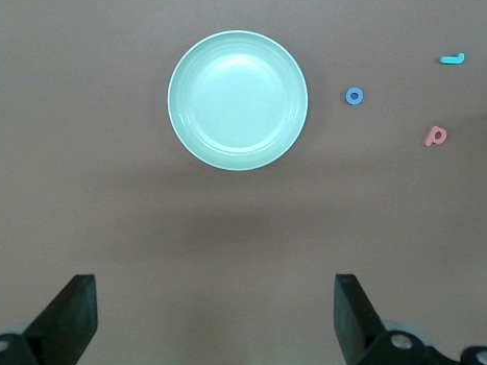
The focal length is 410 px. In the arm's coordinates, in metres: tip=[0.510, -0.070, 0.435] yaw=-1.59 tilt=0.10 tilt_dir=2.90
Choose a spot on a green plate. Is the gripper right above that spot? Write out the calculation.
Green plate: at (237, 100)
Going straight down, the gripper lands at: (241, 119)
Gap right in the picture ~ -0.005 m
Gap up in the picture ~ 0.026 m
Picture right, in the arm's axes = (cos(yaw), sin(yaw)) = (cos(-1.59), sin(-1.59)) = (-0.019, -1.000)
Picture up, in the arm's axes = (-sin(yaw), cos(yaw)) = (1.000, -0.019)
Move = gap right * picture right + gap up * picture up = -0.005 * (-0.019, -1.000) + 0.026 * (1.000, -0.019) = (0.026, 0.005) m
Target = tip + move = (0.510, -0.070) + (0.026, 0.005) = (0.536, -0.065) m
Distance to move = sqrt(0.026**2 + 0.005**2) = 0.026 m
Lined up (within 0.02 m)? 0.026 >= 0.02, so no
